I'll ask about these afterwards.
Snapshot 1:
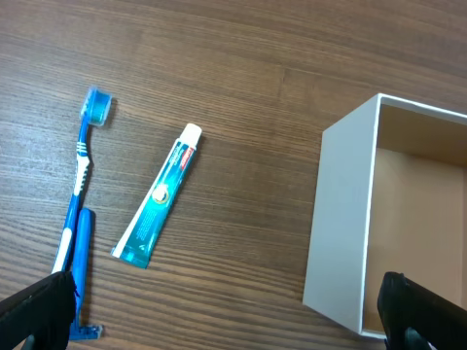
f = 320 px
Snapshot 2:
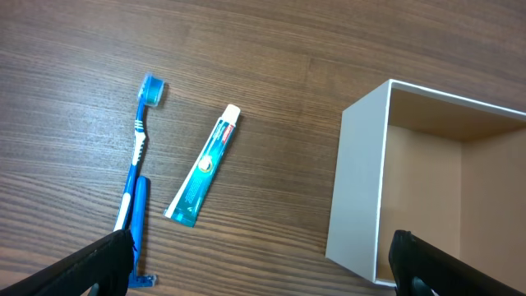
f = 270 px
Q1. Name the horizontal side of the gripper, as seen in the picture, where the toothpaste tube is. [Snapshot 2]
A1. Left.

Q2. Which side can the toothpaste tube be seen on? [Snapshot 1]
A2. Left.

